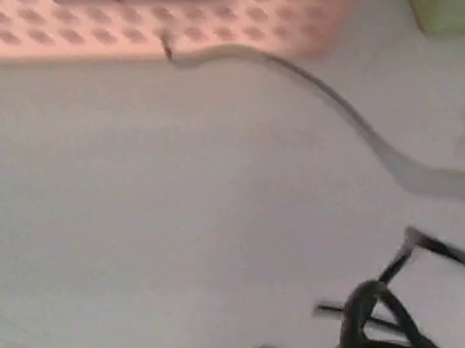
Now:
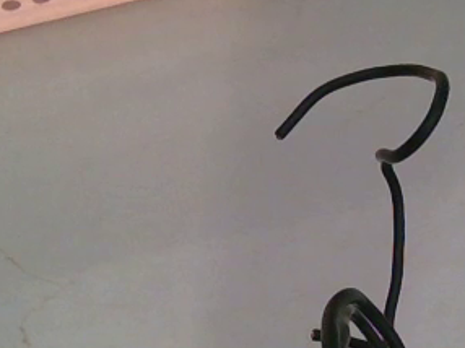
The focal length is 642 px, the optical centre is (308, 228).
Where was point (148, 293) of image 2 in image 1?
out of view
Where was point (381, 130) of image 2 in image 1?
[389, 235]
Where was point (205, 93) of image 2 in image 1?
[219, 162]
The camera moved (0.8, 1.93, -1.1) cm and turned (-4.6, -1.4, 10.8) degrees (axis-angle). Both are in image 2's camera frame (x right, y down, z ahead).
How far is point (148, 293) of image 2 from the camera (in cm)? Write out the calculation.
In image 1: out of view, so can't triangulate
Estimated depth ≈ 29.8 cm
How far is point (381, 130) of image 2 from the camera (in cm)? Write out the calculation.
In image 1: (389, 235)
Lens distortion: small
With the camera's turn undone = (389, 235) rotated by (4.6, 1.4, -10.8) degrees = (400, 167)
Shift in y = 167 - 130 = 37 px
Pixels from centre = 167 - 228 = -61 px
Depth = (focal length * move down - pixels from centre * move ahead) / shift = (642 * 1.93 - (-61) * (-1.1)) / 37 = (1239.06 - 67.1) / 37 = 1171.96 / 37 = 31.7 cm
